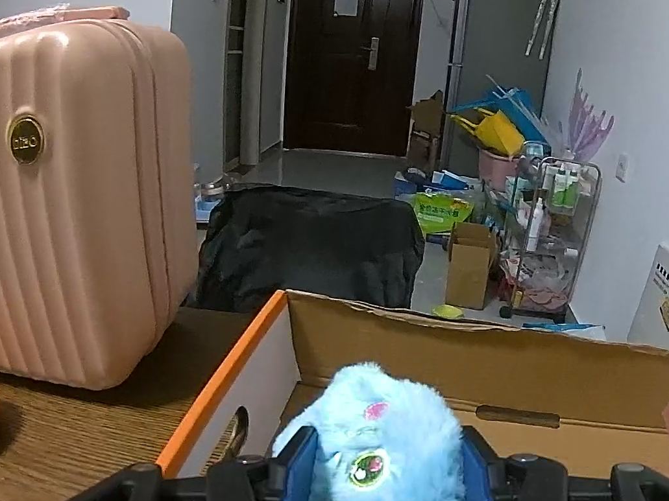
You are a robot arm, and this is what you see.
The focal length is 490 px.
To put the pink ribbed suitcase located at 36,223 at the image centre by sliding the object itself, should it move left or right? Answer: Right.
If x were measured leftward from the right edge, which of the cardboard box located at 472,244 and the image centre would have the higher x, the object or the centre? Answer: The centre.
